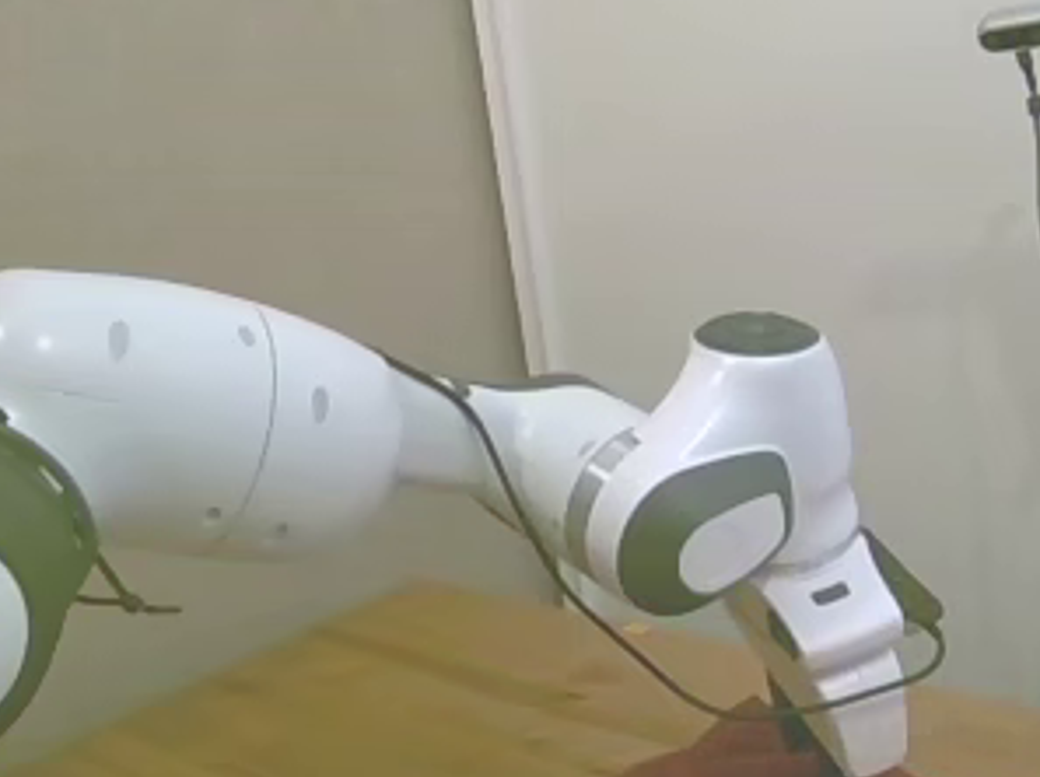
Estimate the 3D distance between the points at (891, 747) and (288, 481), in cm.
40.5
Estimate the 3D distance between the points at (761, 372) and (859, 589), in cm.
14.5
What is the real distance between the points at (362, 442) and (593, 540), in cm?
19.0
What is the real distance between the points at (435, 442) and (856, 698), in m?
0.270
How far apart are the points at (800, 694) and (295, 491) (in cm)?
40.2
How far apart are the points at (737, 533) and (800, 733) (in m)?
0.272
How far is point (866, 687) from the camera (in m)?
0.759
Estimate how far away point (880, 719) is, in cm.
76.6
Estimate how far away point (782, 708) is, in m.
0.912
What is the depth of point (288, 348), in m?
0.540
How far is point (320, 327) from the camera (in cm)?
56.5
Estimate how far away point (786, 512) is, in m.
0.721
